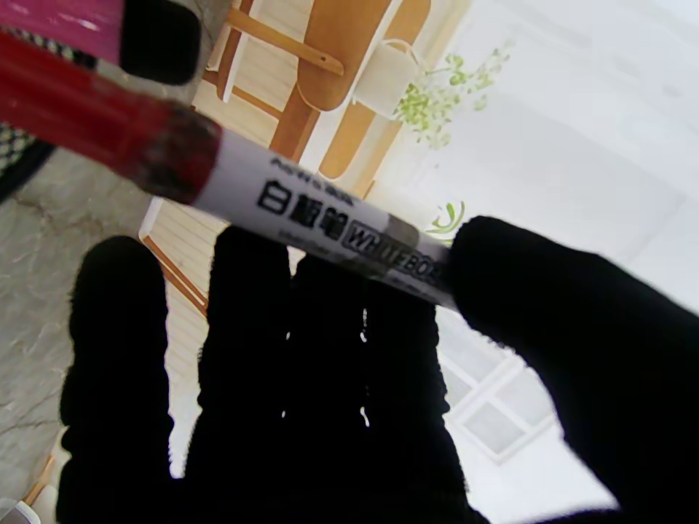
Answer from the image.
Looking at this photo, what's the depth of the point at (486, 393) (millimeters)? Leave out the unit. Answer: 319
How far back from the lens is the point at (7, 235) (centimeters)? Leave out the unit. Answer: 22.4
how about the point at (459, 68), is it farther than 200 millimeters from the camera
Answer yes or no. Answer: yes
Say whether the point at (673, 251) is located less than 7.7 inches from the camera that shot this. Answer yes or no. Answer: no
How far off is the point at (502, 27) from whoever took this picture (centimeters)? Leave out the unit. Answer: 26.1
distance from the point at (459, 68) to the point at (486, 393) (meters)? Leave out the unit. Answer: 0.241
